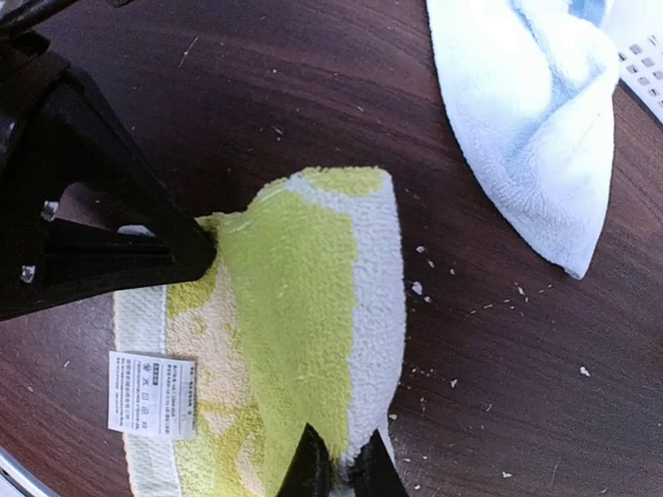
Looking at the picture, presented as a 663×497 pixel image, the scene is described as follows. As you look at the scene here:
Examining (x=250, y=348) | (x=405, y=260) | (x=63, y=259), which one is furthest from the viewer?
(x=405, y=260)

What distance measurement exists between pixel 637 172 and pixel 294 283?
20.9 centimetres

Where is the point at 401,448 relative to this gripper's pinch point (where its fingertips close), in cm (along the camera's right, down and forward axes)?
(2.6, 3.1, 3.9)

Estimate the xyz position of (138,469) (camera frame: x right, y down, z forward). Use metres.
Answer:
(-0.079, 0.089, 0.105)

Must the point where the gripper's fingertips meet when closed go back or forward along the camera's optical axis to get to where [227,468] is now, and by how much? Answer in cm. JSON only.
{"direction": "forward", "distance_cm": 2.0}

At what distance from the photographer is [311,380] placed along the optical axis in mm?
77

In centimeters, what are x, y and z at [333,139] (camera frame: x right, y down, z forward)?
(-0.2, -4.4, 14.0)

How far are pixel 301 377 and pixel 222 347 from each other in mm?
52

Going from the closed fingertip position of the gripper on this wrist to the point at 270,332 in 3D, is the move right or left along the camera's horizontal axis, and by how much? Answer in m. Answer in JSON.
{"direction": "left", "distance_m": 0.021}

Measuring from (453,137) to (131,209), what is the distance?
129 mm

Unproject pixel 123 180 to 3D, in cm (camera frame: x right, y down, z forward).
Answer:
(-5.4, -1.7, 7.7)

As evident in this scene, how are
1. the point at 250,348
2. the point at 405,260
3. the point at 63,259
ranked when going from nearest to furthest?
the point at 63,259
the point at 250,348
the point at 405,260

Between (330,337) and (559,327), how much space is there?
4.97 inches

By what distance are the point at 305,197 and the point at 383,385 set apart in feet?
0.157

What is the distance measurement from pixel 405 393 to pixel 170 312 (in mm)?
98

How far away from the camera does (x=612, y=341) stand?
14.2cm

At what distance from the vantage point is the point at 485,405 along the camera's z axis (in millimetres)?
135

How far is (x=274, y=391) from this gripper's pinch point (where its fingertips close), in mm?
27

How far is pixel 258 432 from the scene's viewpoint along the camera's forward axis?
0.113 metres

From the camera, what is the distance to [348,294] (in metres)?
0.077

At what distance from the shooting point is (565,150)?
12.3cm

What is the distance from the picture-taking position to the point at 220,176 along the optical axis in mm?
136

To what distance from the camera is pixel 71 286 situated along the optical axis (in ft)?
0.273

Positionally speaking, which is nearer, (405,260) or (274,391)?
(274,391)

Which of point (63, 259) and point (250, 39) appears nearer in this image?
point (63, 259)

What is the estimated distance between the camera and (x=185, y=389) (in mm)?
114
